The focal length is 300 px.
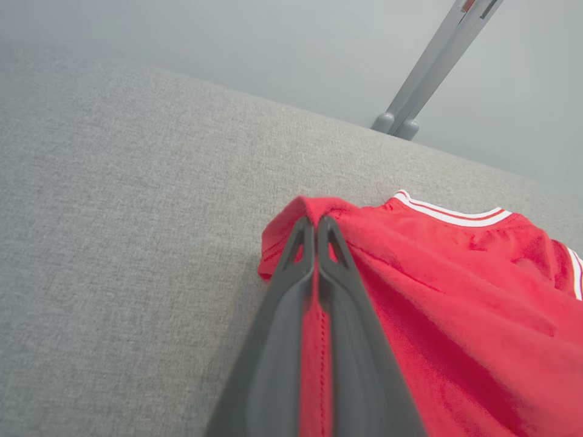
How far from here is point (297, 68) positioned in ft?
1.866

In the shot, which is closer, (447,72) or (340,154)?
(340,154)

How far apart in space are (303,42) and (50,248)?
0.517 meters

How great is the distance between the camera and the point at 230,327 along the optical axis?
0.177 metres

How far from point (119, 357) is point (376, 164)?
0.273m

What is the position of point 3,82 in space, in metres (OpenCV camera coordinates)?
(-0.239, -0.113, 0.240)

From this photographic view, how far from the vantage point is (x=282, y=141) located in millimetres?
291

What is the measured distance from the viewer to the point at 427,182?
0.323 metres

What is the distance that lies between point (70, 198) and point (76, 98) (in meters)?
0.111

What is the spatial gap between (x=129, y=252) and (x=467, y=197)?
33.5 cm

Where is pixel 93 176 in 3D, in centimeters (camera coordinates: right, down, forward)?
(-13.7, -2.9, 20.8)

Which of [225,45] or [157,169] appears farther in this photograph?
[225,45]

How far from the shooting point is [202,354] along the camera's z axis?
165mm

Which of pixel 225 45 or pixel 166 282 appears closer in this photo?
pixel 166 282

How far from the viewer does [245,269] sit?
0.199 m

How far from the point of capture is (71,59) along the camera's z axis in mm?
281

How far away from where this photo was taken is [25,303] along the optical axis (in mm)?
156

